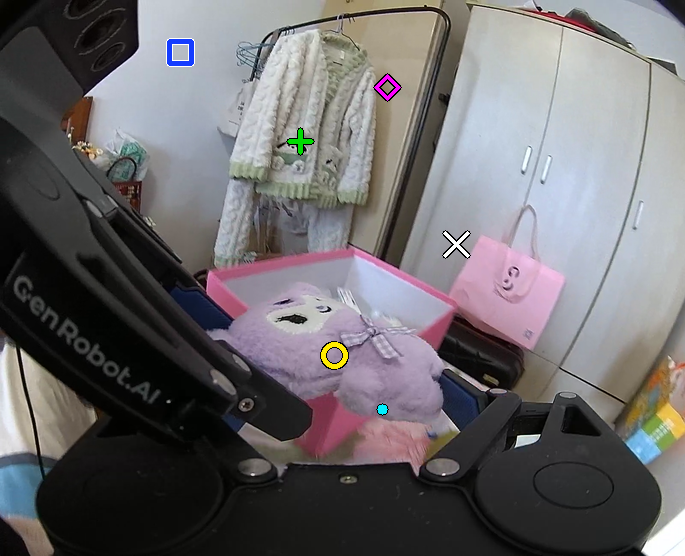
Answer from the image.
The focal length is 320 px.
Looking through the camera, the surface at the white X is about 1.05 m away.
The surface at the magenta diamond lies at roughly 1.11 m from the camera.
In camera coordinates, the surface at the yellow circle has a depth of 0.12 m.
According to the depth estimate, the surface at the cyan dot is 0.12 m from the camera.
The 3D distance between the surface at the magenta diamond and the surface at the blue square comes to 0.94 m.
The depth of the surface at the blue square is 0.93 m.
